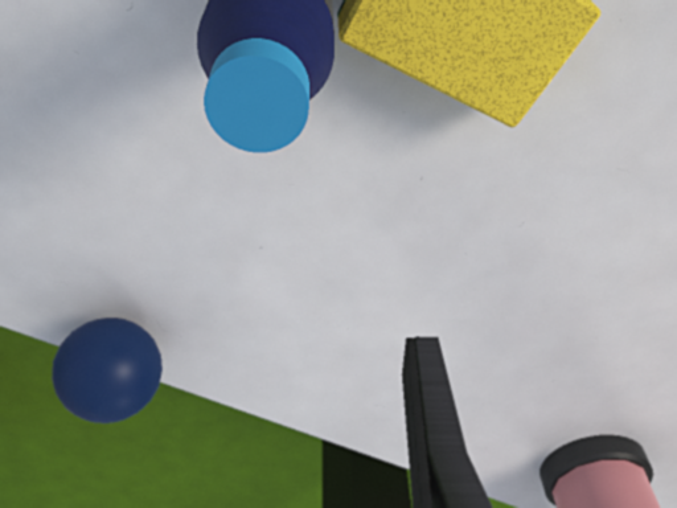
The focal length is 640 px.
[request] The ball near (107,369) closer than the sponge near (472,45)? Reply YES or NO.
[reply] NO
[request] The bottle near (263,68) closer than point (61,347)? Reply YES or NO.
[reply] YES
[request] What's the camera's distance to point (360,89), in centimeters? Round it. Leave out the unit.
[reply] 33
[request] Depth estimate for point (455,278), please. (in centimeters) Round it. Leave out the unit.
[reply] 41
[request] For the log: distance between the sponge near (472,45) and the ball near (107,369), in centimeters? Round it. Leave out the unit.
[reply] 27
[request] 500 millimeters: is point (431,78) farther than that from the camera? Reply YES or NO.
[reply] NO
